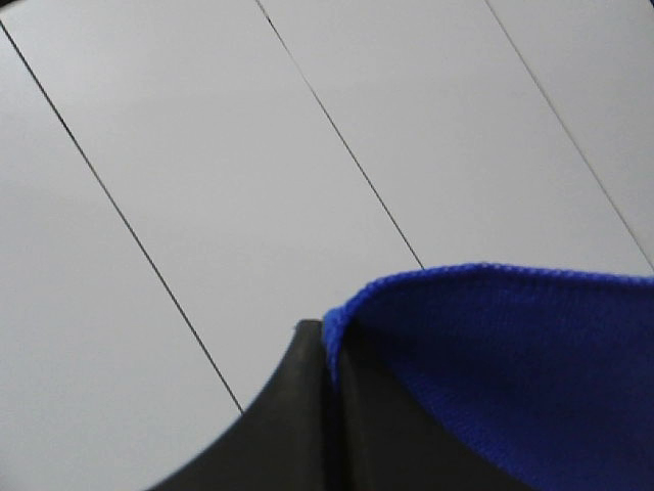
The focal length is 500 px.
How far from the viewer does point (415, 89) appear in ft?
3.279

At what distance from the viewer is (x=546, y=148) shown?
1031mm

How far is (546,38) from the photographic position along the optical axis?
1.060 meters

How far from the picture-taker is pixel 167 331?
2.768 ft

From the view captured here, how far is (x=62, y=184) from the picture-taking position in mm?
841

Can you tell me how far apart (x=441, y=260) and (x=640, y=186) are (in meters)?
0.464

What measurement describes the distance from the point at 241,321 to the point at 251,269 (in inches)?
3.59

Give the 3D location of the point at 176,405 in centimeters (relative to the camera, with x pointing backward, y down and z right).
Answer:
(-83.1, 29.8, -24.4)

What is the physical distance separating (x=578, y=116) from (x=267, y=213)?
2.218 ft

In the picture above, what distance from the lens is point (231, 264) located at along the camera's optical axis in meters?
0.884

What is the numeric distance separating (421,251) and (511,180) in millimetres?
238

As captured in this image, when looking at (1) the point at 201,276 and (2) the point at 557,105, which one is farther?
(2) the point at 557,105

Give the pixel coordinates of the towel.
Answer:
(511,369)

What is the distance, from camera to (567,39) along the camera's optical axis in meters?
1.069

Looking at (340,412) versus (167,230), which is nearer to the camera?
(340,412)

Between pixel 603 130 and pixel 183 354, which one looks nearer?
pixel 183 354

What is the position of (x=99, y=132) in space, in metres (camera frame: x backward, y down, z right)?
(-0.867, -0.155, -0.385)

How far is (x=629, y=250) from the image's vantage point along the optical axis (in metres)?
1.031
